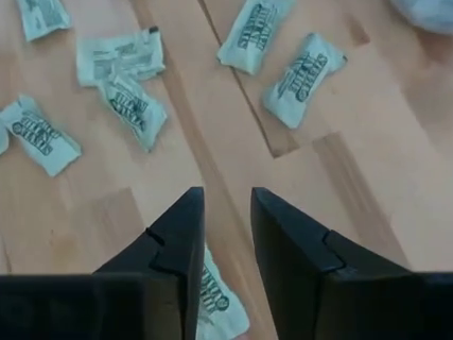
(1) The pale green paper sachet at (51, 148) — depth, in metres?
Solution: 0.218 m
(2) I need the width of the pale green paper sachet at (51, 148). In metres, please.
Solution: 0.023 m
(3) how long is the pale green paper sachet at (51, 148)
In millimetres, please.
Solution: 56 mm
